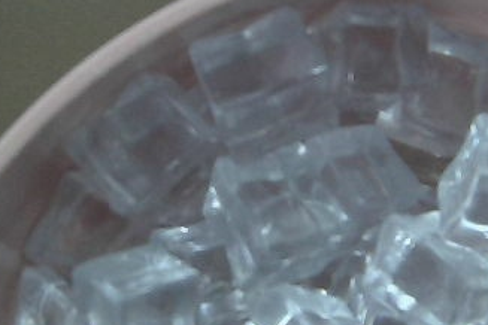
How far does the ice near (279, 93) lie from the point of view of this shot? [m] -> That's 0.152 m.
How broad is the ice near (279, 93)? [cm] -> Close to 2.7 cm.
